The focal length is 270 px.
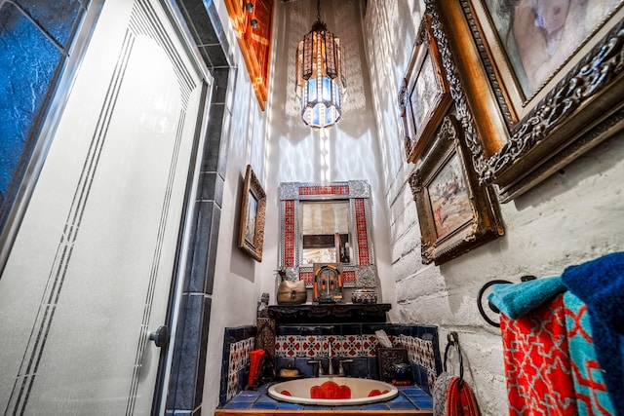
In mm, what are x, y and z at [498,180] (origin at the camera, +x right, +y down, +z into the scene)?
(480, -70, 690)

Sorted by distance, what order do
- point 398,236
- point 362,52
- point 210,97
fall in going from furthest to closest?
point 362,52 → point 398,236 → point 210,97

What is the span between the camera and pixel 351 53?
296 cm

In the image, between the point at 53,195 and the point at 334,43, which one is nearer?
the point at 53,195

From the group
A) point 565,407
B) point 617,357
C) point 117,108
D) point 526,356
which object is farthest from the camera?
point 117,108

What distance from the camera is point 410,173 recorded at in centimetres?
148

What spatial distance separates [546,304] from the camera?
456 millimetres

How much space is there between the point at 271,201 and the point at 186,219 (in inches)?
45.9

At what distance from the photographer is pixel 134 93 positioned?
87 centimetres

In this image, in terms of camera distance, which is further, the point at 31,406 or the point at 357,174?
the point at 357,174

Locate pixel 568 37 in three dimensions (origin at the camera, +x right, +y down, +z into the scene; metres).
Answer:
(0.50, -0.33, 0.52)

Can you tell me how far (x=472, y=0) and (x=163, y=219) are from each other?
1.29 metres

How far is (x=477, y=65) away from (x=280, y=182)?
1759 millimetres

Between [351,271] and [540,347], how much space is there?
1622 millimetres

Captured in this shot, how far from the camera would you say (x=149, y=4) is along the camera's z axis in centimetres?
96

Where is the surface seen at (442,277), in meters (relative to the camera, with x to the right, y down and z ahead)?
(0.56, 0.30, 1.15)

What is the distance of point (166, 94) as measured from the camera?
104 cm

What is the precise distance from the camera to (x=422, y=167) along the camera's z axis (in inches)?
49.8

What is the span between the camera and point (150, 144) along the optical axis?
37.1 inches

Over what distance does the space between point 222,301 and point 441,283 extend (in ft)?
3.24

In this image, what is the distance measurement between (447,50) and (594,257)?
733mm

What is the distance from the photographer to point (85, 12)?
61 centimetres
